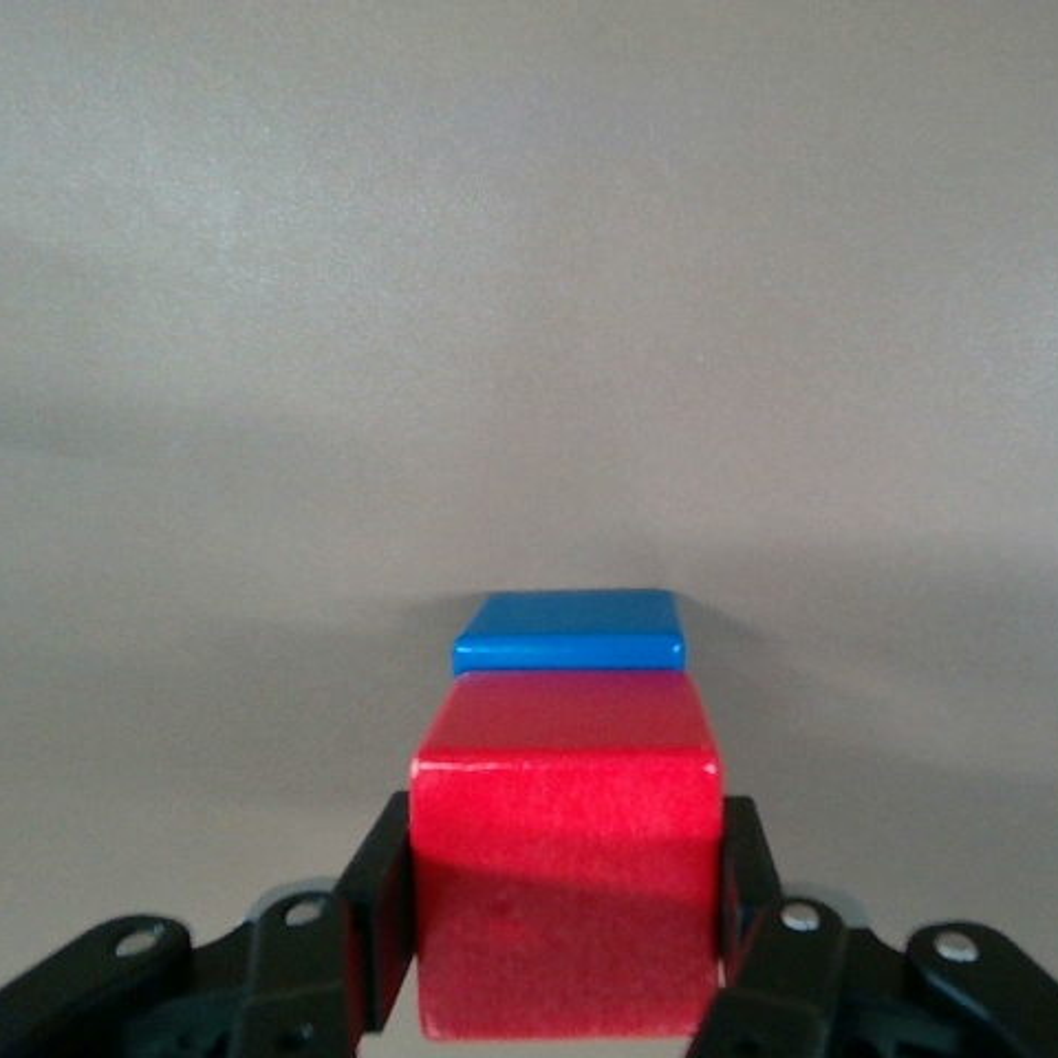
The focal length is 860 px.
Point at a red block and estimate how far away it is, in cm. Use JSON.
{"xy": [565, 787], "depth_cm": 13.7}
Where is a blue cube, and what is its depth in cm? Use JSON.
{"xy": [622, 627], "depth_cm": 19.4}
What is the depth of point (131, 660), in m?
0.229
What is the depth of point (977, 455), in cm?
22.3
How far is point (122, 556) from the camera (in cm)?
22.5
